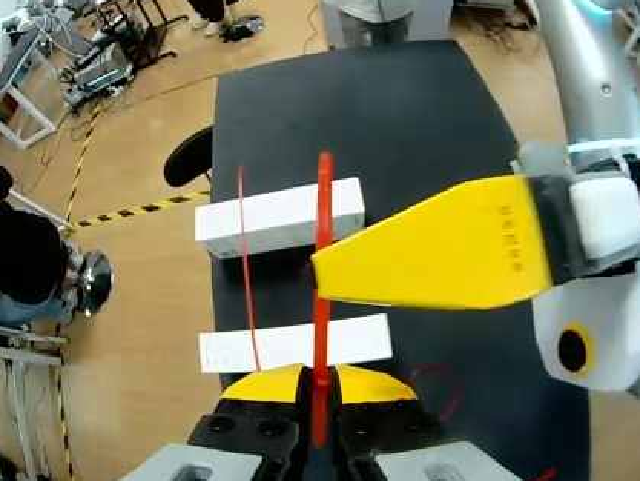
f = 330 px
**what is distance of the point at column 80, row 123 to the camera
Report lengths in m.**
2.00 m

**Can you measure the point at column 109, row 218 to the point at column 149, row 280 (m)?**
0.53 m

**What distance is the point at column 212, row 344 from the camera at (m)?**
0.45 m

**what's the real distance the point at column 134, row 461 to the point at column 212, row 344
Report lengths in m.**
1.44 m

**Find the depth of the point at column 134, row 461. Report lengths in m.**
1.16 m

